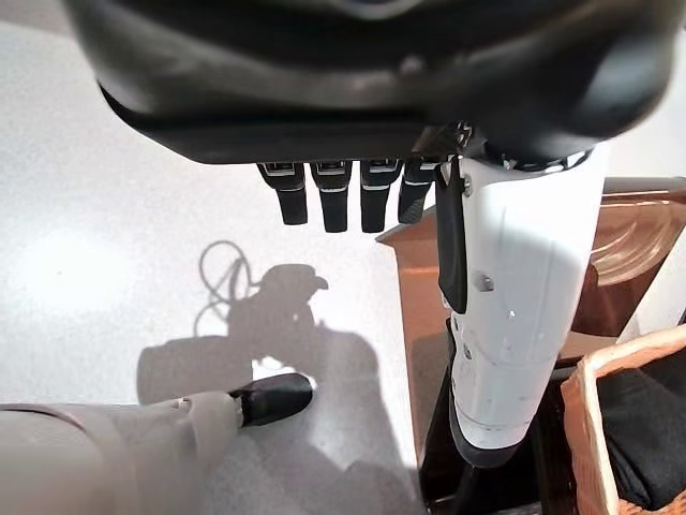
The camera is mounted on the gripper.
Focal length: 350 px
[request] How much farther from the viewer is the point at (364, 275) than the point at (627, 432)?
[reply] Around 14.9 inches
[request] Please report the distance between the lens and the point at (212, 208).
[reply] Around 23.7 inches
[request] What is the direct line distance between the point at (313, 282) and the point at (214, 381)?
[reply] Around 8.4 inches
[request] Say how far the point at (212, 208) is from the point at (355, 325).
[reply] Around 12.6 inches
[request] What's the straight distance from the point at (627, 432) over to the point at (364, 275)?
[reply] Around 16.8 inches
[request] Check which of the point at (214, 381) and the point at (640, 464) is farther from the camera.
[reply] The point at (214, 381)
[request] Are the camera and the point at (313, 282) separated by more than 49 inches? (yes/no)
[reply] No
